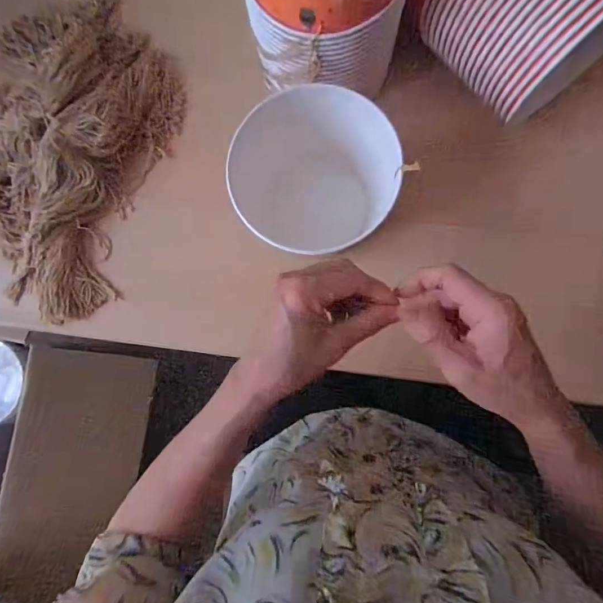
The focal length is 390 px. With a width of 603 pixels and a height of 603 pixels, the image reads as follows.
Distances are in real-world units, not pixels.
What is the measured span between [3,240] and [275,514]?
496 mm

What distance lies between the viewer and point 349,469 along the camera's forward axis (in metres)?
0.38

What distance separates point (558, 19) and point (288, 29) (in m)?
0.27

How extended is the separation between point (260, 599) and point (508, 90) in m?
0.54

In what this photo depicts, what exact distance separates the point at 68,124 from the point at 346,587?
1.763 ft

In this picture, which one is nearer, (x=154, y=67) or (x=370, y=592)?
(x=370, y=592)

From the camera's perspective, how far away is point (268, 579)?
0.843ft

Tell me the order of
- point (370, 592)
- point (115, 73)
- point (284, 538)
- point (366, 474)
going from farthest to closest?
point (115, 73)
point (366, 474)
point (284, 538)
point (370, 592)

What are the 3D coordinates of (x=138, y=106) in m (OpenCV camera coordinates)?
(-0.211, -0.252, 0.490)

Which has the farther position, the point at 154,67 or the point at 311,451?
the point at 154,67

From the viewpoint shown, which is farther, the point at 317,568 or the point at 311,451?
the point at 311,451

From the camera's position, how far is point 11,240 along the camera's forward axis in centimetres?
50.2

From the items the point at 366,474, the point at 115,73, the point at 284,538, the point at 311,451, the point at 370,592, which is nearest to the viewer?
the point at 370,592

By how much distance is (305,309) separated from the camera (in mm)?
290

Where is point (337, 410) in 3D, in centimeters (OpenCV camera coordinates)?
(4.4, 13.8, 50.9)

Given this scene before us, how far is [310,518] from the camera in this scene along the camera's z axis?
29.5 centimetres

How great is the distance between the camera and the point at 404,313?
0.30 m

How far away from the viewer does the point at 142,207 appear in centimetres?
52.9

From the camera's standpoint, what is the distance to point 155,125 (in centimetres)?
50.4

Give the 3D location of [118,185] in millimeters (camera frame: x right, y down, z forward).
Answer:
(-241, -153, 499)

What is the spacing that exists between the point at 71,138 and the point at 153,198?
0.12 metres

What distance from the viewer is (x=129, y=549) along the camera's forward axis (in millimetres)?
319

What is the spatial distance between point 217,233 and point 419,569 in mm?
514
